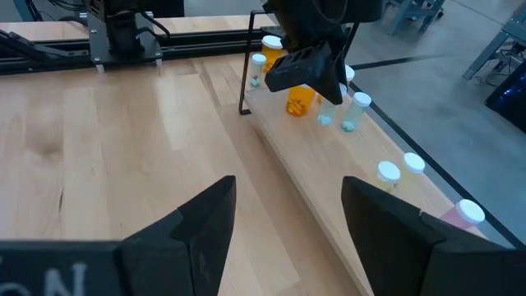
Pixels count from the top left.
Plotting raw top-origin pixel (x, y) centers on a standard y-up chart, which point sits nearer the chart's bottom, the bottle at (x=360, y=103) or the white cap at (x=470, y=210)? the bottle
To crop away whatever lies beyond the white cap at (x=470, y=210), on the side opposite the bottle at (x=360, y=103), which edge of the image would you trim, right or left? right
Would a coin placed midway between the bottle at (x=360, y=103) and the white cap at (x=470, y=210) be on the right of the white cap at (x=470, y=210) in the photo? no
